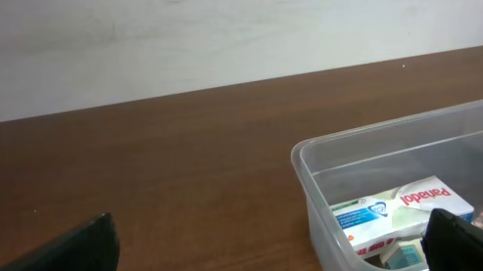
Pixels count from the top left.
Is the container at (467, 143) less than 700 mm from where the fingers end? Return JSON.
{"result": true}
